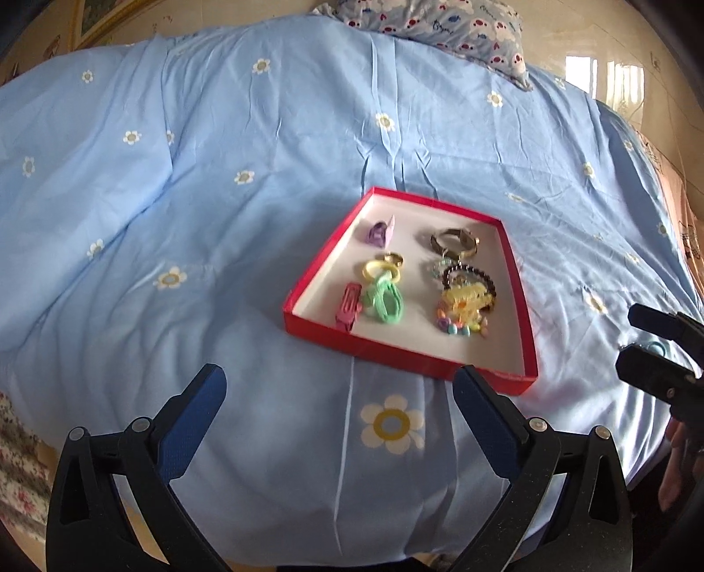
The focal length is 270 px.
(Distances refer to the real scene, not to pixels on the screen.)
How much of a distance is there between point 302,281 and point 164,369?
164mm

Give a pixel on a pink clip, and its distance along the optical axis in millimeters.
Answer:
[347,305], 235 millimeters

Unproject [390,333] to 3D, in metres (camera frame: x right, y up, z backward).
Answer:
(0.043, -0.038, -0.226)

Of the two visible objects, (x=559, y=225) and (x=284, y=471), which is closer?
(x=284, y=471)

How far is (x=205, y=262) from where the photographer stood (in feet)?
1.10

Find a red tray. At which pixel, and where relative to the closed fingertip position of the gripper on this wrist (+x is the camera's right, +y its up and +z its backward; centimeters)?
(396, 352), offset (4.1, -1.0, -5.7)

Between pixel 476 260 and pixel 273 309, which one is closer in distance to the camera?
pixel 273 309

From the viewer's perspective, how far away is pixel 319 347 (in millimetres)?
221

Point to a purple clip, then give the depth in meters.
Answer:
[380,231], 0.328 meters

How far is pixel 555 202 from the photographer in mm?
455

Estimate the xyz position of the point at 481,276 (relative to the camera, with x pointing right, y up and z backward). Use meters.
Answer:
(0.161, 0.014, -0.279)

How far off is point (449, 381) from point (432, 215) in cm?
27.9

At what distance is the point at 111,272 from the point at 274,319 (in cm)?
32.6

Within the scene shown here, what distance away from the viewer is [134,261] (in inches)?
13.50

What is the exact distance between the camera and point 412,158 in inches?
20.52

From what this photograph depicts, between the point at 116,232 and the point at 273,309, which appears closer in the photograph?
the point at 273,309

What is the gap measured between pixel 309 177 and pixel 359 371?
0.43 metres

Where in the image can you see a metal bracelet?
[453, 242]

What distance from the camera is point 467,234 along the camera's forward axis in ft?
1.06

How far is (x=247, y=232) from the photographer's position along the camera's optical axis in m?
0.38

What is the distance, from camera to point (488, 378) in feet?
0.56
